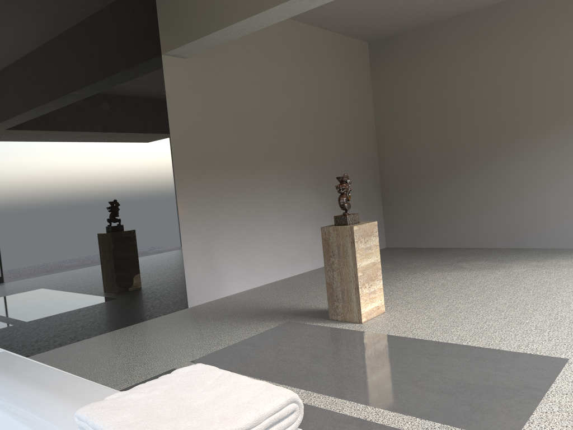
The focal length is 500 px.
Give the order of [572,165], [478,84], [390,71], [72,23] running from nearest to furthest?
[72,23] → [572,165] → [478,84] → [390,71]

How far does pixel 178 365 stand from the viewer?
301 centimetres

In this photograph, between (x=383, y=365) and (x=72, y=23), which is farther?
(x=72, y=23)

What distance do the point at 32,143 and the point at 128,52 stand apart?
3.86ft

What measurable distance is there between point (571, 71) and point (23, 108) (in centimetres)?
554

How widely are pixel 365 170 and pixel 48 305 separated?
4.60 m

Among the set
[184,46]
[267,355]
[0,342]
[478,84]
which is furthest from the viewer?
[478,84]

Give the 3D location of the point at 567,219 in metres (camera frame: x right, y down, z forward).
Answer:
(3.26, 0.11, 5.75)

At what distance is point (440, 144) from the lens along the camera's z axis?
6654mm

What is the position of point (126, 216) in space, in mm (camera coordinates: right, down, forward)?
(-1330, 53, 4131)

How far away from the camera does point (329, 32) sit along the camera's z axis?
648cm

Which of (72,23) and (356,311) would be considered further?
(72,23)

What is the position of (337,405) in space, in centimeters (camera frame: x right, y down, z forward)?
(23, 89, 226)

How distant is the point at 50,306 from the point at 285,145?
3068mm

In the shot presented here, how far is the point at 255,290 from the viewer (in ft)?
16.6

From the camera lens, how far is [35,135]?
360 centimetres

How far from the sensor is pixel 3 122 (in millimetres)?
3441

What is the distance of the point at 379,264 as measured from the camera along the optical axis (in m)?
3.73

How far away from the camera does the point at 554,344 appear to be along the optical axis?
2764mm

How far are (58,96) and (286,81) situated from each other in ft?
8.96

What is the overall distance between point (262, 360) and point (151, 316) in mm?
1653

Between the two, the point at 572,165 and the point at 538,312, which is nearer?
the point at 538,312

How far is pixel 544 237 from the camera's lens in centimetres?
593
